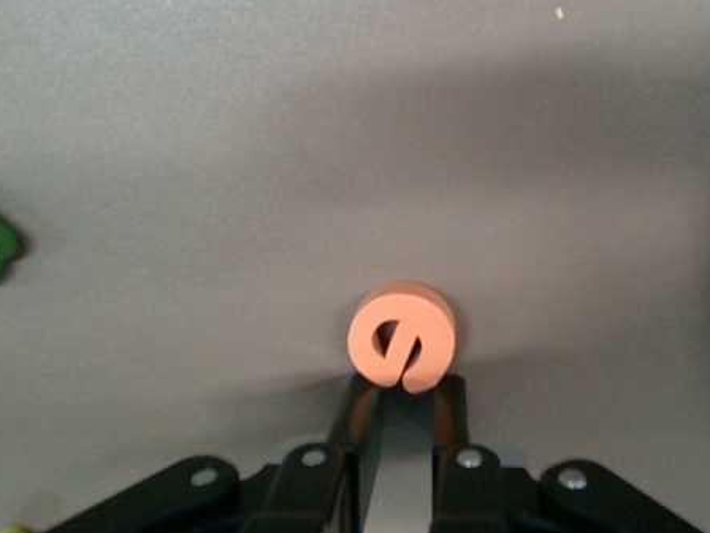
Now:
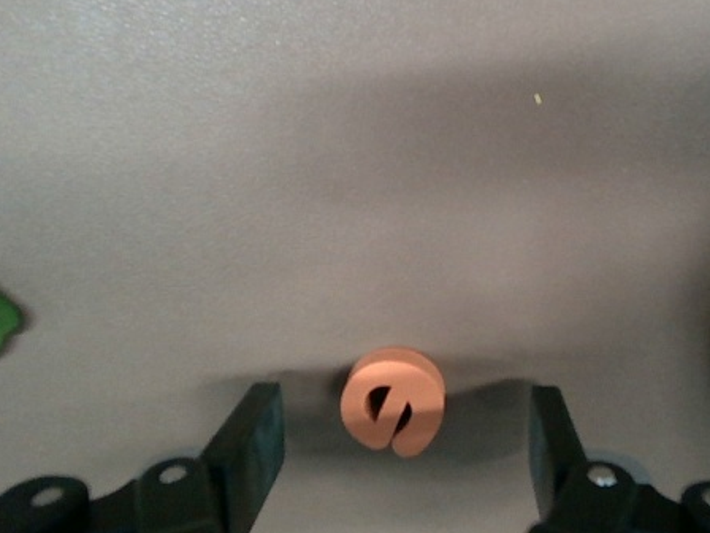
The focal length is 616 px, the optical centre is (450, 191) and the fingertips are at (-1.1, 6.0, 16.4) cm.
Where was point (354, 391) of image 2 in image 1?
[363, 324]
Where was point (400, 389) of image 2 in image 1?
[409, 323]
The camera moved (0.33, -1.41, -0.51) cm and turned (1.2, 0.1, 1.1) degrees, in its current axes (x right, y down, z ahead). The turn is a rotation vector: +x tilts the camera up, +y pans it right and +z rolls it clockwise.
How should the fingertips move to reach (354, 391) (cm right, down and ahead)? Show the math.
Same point in image 1: (363, 324)
Lens distortion: small
With the camera's turn undone = (363, 324) rotated by (-1.2, -0.1, -1.1) degrees = (364, 339)
Disparity in y = 339 - 391 = -52 px
Pixels from centre = 339 - 191 = 148 px
Depth = (focal length * move down - pixels from centre * move ahead) / disparity = (616 * (-1.41) - 148 * (-0.51)) / (-52) = (-868.56 - (-75.48)) / (-52) = -793.08 / (-52) = 15.3 cm
Right of the camera = (x - centre x) * depth / focal length = (354 - 450) * 15.3 / 616 = -2.4 cm
Down from the camera = (y - centre y) * depth / focal length = (391 - 191) * 15.3 / 616 = 5.0 cm
Offset = (right, down, depth) - fingertips = (-2.4, 5.0, 15.3) - (-1.1, 6.0, 16.4) = (-1.3, -1.0, -1.1) cm
If I closed now, would that point be between the fingertips? maybe
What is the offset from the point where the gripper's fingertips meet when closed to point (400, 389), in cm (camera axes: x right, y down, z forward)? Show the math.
Same point in image 1: (409, 323)
Lens distortion: small
With the camera's turn undone = (409, 323) rotated by (-1.2, -0.1, -1.1) degrees = (410, 337)
Disparity in y = 337 - 389 = -52 px
Pixels from centre = 337 - 191 = 146 px
Depth = (focal length * move down - pixels from centre * move ahead) / disparity = (616 * (-1.41) - 146 * (-0.51)) / (-52) = (-868.56 - (-74.46)) / (-52) = -794.1 / (-52) = 15.3 cm
Right of the camera = (x - centre x) * depth / focal length = (400 - 450) * 15.3 / 616 = -1.2 cm
Down from the camera = (y - centre y) * depth / focal length = (389 - 191) * 15.3 / 616 = 4.9 cm
Offset = (right, down, depth) - fingertips = (-1.2, 4.9, 15.3) - (-1.1, 6.0, 16.4) = (-0.1, -1.1, -1.1) cm
If I closed now, would that point be between the fingertips? maybe
